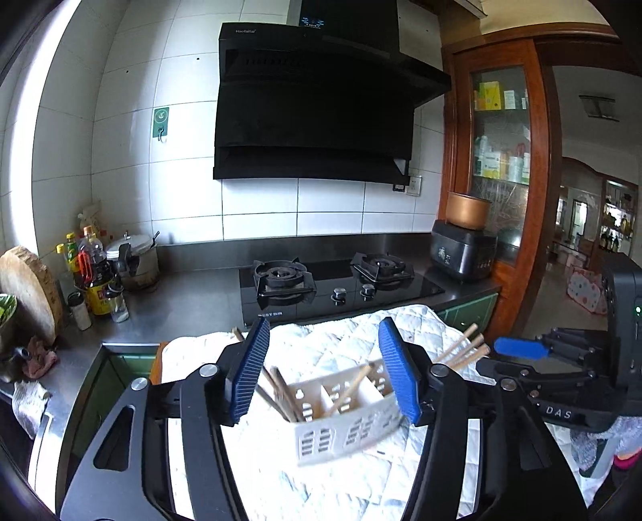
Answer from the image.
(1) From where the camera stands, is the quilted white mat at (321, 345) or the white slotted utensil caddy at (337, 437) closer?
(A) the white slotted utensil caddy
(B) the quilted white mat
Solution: (A) the white slotted utensil caddy
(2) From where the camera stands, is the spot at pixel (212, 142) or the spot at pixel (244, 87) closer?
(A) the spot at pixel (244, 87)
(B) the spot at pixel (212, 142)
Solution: (A) the spot at pixel (244, 87)
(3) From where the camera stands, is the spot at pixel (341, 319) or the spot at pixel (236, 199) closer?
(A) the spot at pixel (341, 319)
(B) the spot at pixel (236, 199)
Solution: (A) the spot at pixel (341, 319)
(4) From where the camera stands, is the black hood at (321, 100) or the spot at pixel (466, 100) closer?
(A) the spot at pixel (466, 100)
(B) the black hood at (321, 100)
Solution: (B) the black hood at (321, 100)
